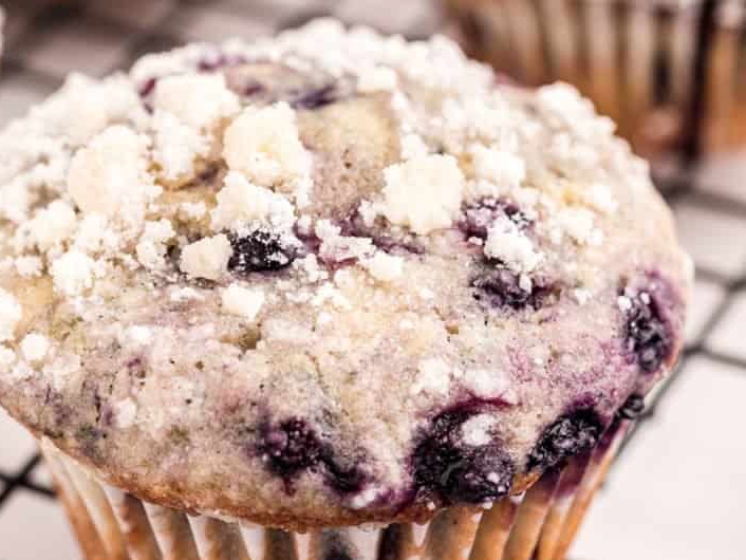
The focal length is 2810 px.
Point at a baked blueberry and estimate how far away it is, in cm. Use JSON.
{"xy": [459, 463], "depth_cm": 28.7}
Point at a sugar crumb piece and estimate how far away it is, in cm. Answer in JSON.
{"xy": [109, 173], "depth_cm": 30.4}
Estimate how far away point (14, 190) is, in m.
0.313
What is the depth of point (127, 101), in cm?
32.0
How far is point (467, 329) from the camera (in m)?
0.292
